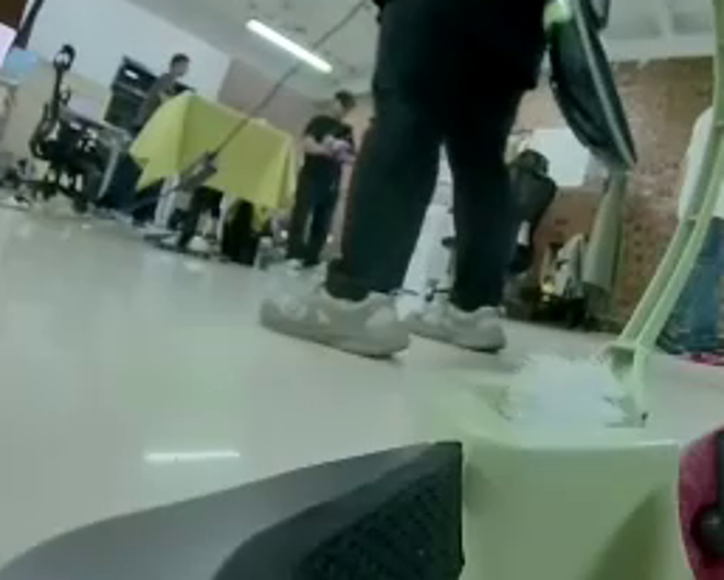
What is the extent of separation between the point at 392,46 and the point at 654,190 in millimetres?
2786

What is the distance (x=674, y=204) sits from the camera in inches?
97.15

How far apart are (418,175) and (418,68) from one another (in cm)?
22.3

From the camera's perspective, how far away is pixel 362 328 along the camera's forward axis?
28.48 inches

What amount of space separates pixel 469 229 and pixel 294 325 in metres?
0.446

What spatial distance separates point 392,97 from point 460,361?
0.536m

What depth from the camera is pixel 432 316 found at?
1.067 meters

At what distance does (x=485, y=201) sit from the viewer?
940 millimetres

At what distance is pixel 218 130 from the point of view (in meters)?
2.206

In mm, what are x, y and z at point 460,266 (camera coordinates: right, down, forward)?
(226, -54, 1003)

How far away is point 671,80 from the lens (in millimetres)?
2531

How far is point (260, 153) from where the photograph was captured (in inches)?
92.37

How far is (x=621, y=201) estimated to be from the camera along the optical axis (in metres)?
2.588

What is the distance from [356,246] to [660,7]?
348.1cm

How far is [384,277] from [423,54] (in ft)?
1.446

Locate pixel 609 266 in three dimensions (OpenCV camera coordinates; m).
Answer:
(1.587, -0.128, 2.461)

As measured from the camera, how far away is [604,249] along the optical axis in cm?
246.8

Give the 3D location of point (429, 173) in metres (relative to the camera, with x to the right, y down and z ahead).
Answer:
(0.116, -0.218, 0.788)
